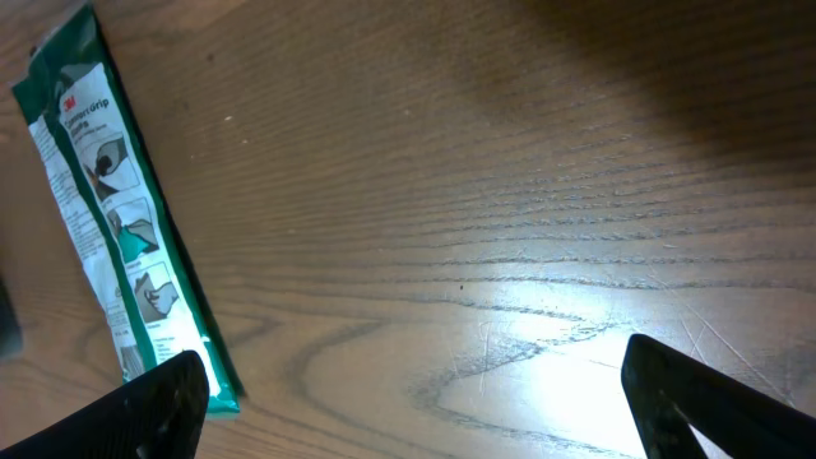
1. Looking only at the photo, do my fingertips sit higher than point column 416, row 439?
Yep.
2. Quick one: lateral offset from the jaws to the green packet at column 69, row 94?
Something like 9.6 inches left.
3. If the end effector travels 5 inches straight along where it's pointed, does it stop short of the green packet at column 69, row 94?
Yep
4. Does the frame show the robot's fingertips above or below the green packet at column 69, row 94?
The robot's fingertips appear below the green packet at column 69, row 94 in the frame.
